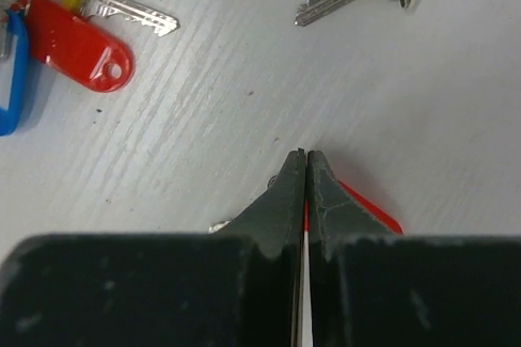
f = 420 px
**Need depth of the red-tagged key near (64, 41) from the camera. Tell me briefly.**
The red-tagged key near (64, 41) sits about 0.156 metres away.

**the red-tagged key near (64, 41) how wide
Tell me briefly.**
It's about 0.022 metres across.

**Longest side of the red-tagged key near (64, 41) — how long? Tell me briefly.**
Somewhere around 0.044 metres.

